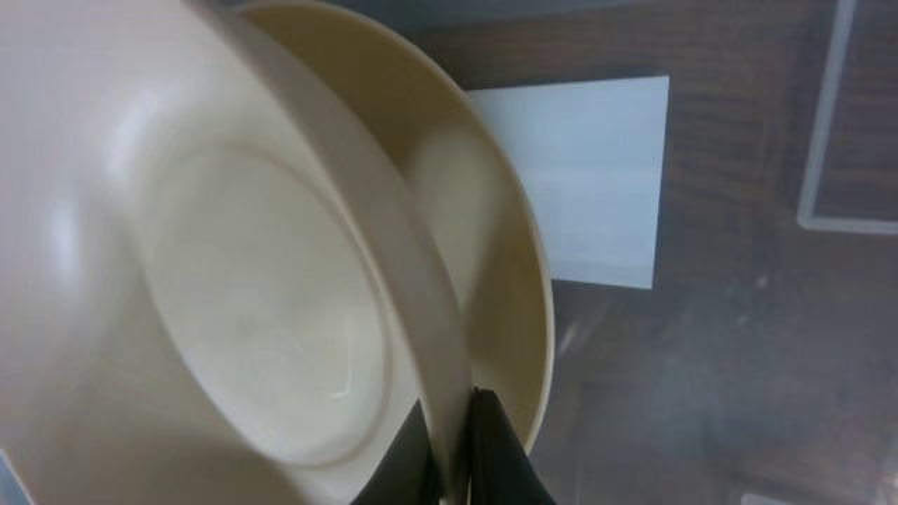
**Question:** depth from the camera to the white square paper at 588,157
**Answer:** Roughly 163 millimetres.

